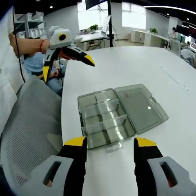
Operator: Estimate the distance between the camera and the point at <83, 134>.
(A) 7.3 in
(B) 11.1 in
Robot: A
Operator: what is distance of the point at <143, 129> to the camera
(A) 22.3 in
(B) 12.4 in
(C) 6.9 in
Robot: C
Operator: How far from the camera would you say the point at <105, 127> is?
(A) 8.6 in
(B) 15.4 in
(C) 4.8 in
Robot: A
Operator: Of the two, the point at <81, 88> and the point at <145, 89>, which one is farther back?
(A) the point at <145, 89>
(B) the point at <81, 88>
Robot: B
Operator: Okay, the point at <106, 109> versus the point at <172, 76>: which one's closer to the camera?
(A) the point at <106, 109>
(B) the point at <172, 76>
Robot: A
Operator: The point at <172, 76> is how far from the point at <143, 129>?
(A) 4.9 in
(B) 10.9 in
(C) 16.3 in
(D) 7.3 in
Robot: C
